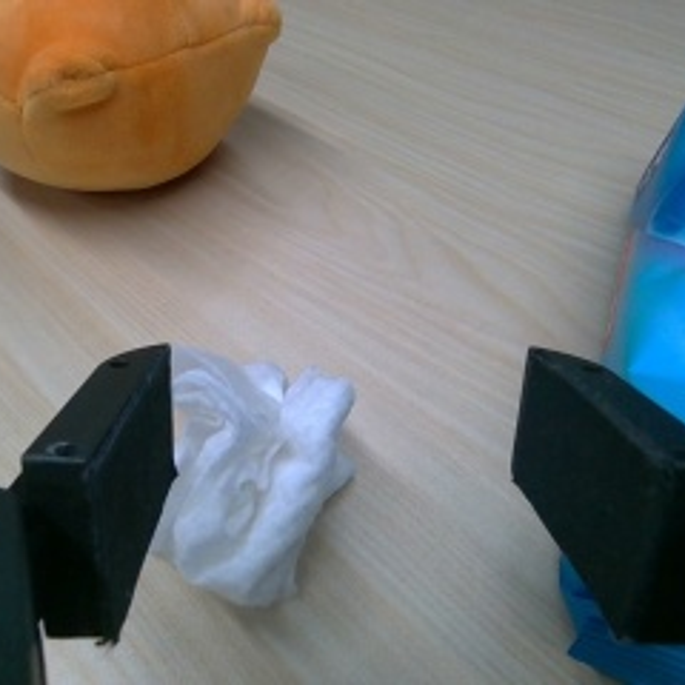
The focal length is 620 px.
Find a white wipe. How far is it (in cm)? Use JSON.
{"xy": [261, 463], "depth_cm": 14.6}
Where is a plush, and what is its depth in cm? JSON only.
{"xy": [95, 89], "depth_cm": 21.0}
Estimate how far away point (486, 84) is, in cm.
33.7
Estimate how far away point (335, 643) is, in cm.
14.5
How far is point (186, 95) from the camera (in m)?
0.23
